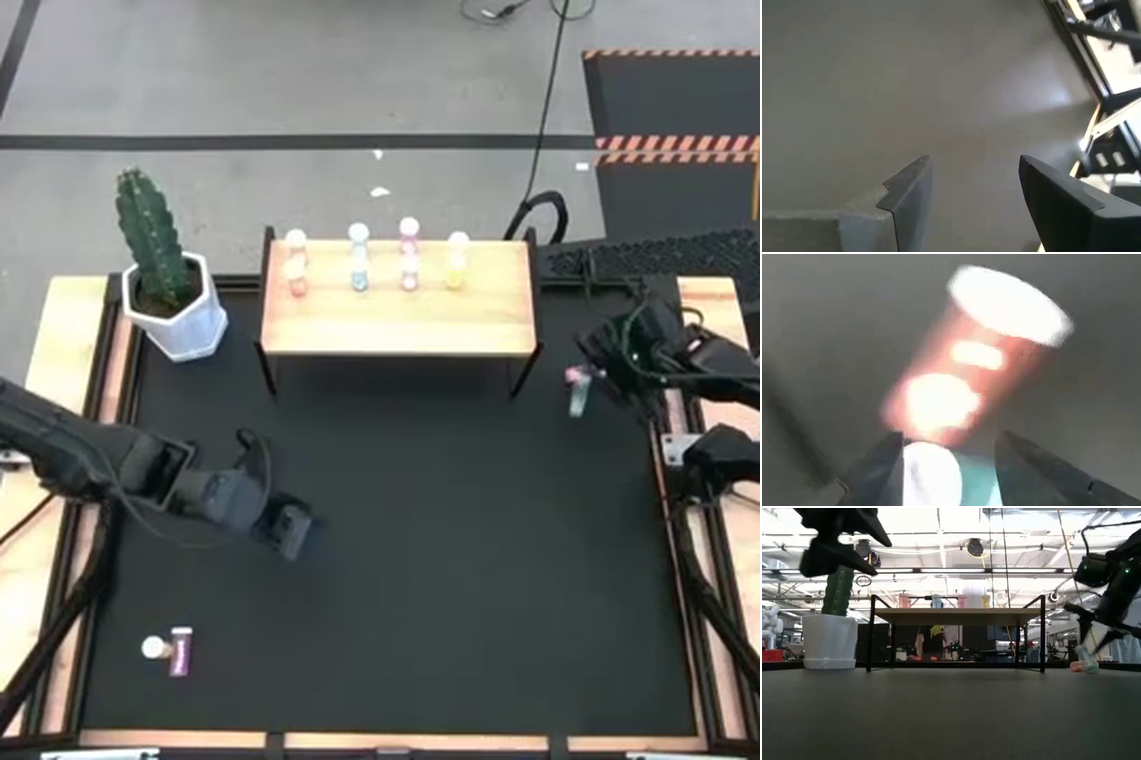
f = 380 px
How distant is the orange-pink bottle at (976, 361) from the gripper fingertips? 1.6 in
